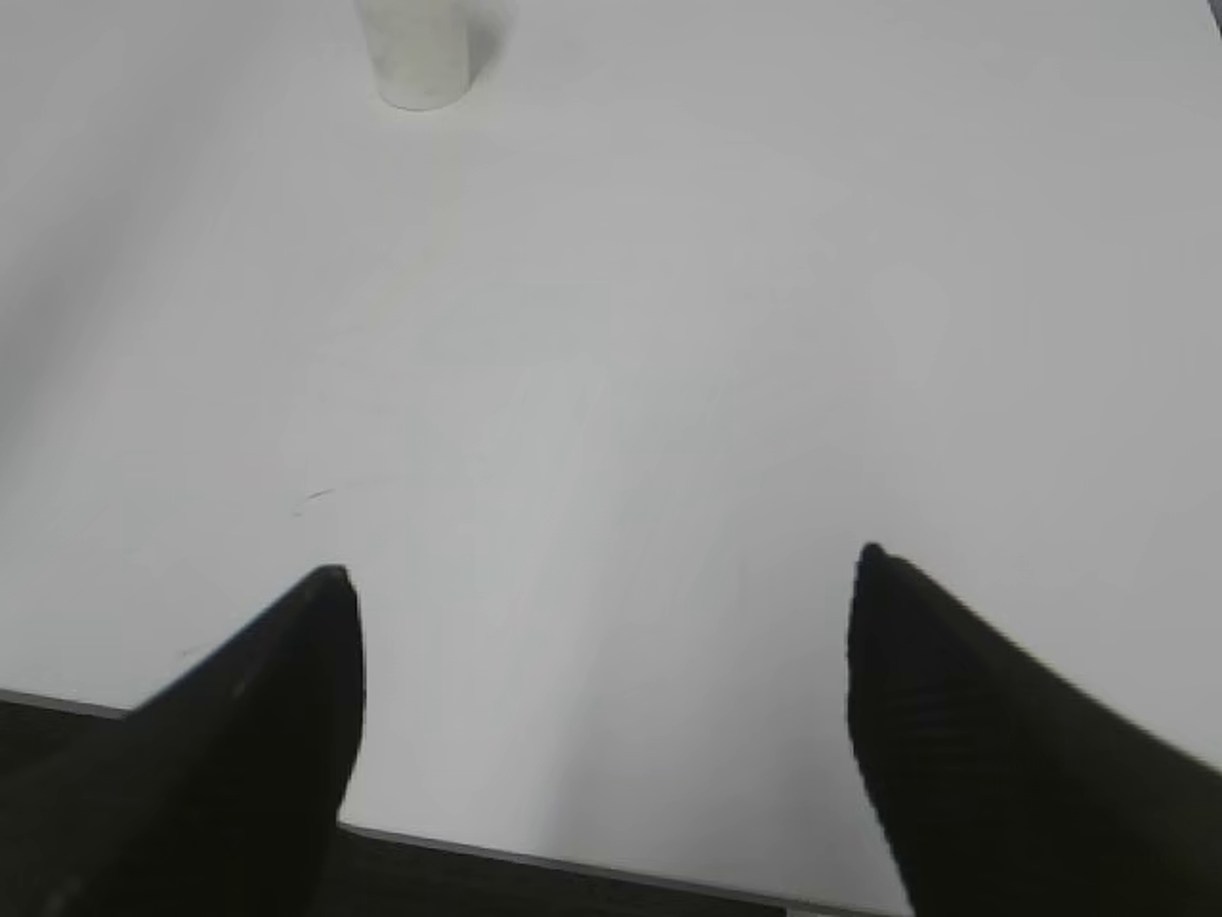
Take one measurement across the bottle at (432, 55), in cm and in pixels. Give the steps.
True size ≈ 5.3 cm
Edge pixels: (371, 55), (468, 55)
Size in pixels = 468 - 371 = 97 px
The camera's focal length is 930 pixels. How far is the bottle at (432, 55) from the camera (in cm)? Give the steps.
Distance = focal length * true size / size in pixels = 930 * 5.3 / 97 = 50.8 cm
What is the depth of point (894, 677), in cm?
10.5
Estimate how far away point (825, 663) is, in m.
0.342
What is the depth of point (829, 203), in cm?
48.3
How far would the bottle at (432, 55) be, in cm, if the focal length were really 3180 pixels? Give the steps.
Distance = focal length * true size / size in pixels = 3180 * 5.3 / 97 = 173.8 cm
